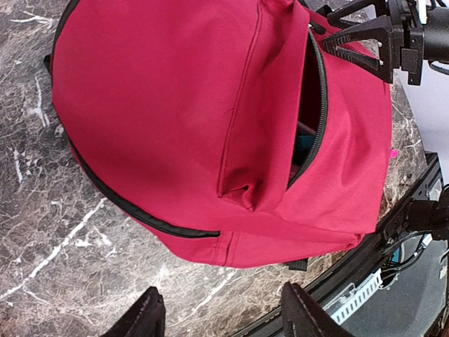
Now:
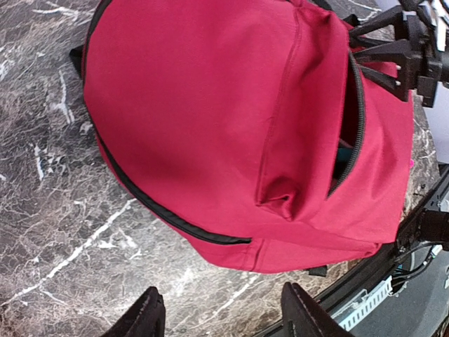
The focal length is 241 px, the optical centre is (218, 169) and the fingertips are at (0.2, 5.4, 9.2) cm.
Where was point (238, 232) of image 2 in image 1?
[205, 225]
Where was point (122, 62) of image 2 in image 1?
[85, 64]
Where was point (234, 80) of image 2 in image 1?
[194, 74]
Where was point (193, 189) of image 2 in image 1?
[156, 183]
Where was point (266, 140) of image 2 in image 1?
[227, 131]
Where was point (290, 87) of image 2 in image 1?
[251, 77]
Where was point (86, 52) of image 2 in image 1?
[53, 57]
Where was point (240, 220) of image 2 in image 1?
[205, 213]
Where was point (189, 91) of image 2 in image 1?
[150, 88]
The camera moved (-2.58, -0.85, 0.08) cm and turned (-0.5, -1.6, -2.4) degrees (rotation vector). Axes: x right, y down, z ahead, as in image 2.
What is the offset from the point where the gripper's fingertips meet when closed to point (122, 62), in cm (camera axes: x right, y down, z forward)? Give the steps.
In image 1: (85, 64)
Lens distortion: too large to triangulate
Depth by eye ≈ 16.6 cm
Right of the camera ≈ -7.5 cm
Down from the camera ≈ -8.4 cm
From the fingertips = (right, down, depth) − fingertips = (-7.5, -8.4, 16.6) − (0.2, 5.4, 9.2) = (-7.7, -13.8, 7.4) cm
If I closed now, would that point be between the fingertips? no
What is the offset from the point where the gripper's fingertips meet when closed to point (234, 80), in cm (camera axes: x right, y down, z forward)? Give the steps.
In image 1: (194, 74)
Lens distortion: too large to triangulate
Depth by eye ≈ 19.0 cm
Right of the camera ≈ 1.4 cm
Down from the camera ≈ -7.3 cm
From the fingertips = (right, down, depth) − fingertips = (1.4, -7.3, 19.0) − (0.2, 5.4, 9.2) = (1.2, -12.7, 9.8) cm
If I closed now, would that point be between the fingertips? no
